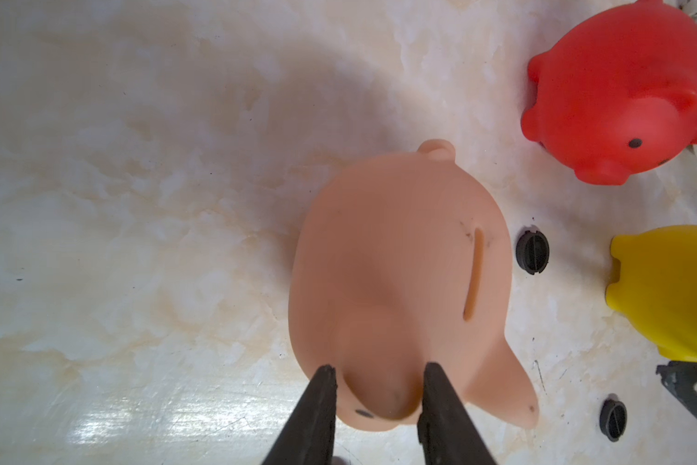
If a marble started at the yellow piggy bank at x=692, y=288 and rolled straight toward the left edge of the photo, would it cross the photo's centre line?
yes
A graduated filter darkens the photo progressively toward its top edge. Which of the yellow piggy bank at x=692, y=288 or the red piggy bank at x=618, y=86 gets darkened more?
the red piggy bank
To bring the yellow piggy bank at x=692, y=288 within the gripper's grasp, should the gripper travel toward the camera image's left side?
no
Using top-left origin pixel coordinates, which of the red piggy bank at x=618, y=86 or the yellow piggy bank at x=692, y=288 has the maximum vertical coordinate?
the yellow piggy bank
